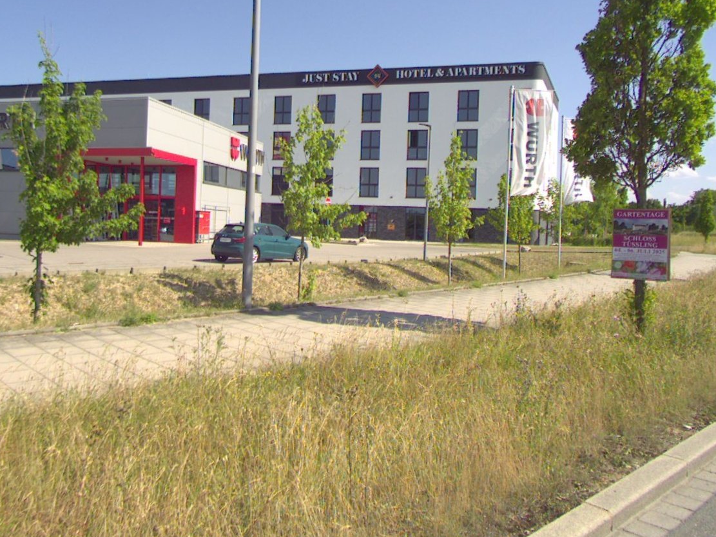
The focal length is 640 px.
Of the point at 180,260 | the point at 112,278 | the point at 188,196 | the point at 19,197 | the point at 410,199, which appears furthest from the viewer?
the point at 410,199

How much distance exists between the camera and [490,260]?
3370 centimetres

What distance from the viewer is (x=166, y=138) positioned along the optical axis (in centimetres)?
3021

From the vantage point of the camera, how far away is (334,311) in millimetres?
9641

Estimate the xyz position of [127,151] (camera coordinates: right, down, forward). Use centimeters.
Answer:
(-1051, -510, 2779)

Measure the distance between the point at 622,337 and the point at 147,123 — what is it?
2499cm

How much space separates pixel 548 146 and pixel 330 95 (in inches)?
1364

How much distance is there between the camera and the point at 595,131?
9154 millimetres

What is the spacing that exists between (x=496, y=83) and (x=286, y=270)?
39191 millimetres

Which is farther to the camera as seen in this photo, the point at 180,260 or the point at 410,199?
the point at 410,199

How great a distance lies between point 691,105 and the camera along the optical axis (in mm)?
8038

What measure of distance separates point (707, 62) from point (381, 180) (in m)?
48.3

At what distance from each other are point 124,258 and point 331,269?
7239 mm

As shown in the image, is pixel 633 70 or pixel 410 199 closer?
pixel 633 70

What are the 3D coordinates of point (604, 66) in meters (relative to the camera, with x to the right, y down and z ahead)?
(3.32, -2.65, 9.13)

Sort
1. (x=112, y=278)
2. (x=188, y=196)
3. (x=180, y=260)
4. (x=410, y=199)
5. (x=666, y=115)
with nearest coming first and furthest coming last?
1. (x=666, y=115)
2. (x=112, y=278)
3. (x=180, y=260)
4. (x=188, y=196)
5. (x=410, y=199)

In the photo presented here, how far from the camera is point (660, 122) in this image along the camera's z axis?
8.47 meters

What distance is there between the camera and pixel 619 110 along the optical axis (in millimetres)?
8342

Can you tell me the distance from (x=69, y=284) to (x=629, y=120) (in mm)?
12539

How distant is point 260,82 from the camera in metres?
9.09

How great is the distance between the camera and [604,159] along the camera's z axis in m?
9.27

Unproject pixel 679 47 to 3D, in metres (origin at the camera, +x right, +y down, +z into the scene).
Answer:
(3.92, -2.64, 8.39)

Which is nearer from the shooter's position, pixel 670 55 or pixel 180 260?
pixel 670 55
